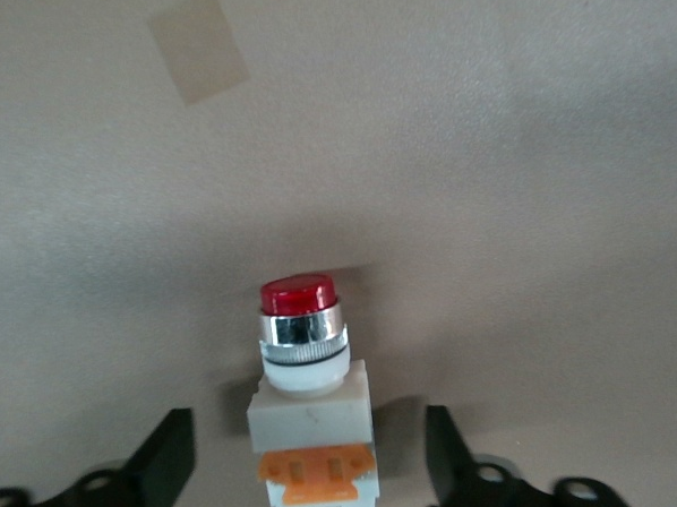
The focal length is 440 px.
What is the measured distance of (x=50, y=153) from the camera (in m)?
0.144

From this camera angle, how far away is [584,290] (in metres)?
0.149

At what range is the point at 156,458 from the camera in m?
0.122

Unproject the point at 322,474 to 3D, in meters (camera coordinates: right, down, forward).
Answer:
(-0.005, 0.067, 0.131)

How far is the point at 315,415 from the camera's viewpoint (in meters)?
0.129

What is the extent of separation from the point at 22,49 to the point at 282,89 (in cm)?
8.4

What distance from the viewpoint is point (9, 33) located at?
0.138m

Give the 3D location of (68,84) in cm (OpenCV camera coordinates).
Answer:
(-8.7, -5.5, 14.0)

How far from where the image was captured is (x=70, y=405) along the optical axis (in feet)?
0.524

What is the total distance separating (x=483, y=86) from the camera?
0.454 ft

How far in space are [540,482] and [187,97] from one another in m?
0.184

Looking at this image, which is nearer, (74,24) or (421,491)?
(74,24)

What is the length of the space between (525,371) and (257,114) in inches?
5.00

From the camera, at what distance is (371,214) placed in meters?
0.146

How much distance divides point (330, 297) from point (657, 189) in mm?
113

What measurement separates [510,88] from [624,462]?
14.0 cm

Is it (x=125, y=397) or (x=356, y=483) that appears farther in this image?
(x=125, y=397)

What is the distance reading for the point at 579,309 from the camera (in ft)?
0.492

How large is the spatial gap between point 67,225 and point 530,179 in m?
0.156

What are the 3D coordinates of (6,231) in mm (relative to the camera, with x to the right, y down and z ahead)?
(-114, -8, 149)

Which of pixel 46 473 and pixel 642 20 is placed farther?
pixel 46 473
